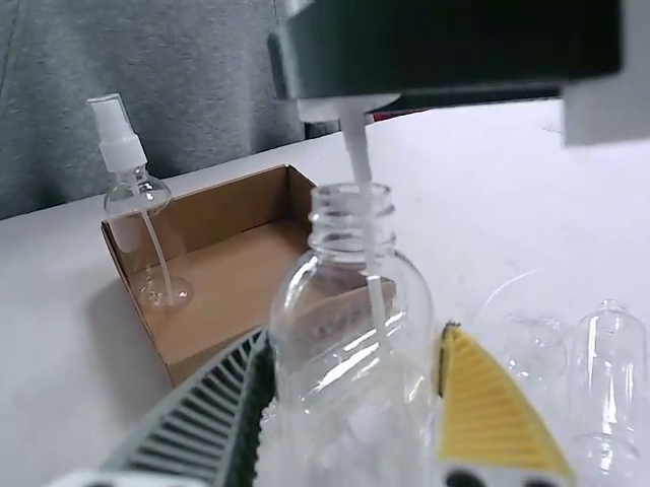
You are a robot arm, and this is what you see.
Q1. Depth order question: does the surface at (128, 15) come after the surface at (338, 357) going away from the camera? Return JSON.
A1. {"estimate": true}

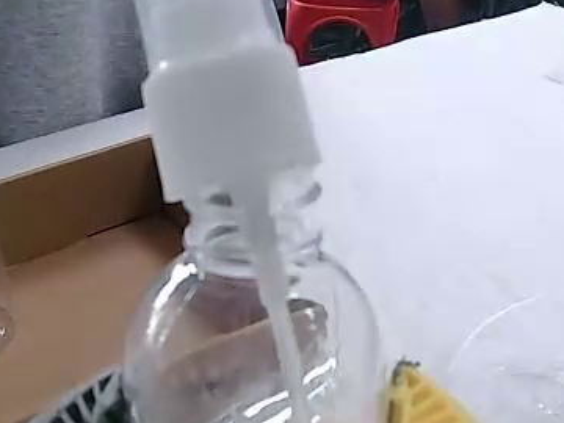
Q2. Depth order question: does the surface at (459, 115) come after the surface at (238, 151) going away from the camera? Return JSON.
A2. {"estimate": true}

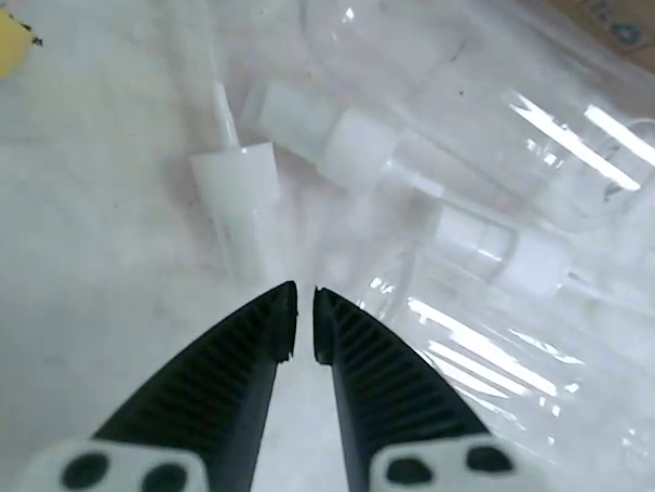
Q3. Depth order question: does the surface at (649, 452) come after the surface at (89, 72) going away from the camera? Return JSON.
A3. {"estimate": true}

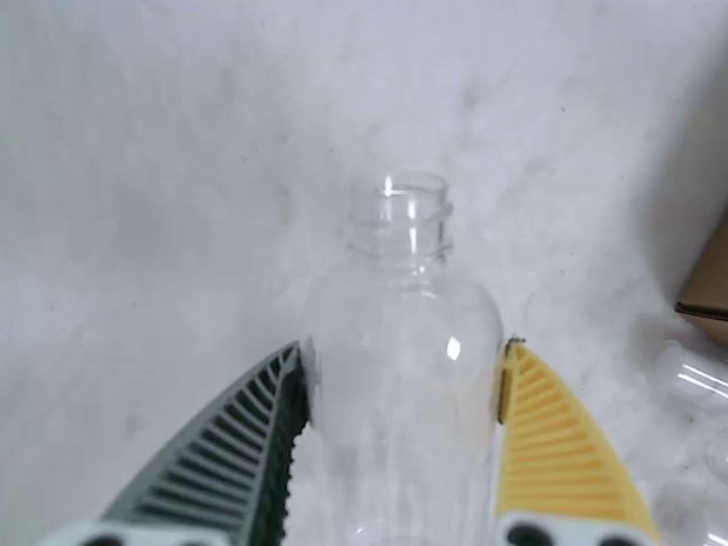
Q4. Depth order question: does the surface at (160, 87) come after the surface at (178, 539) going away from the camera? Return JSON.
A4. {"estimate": true}

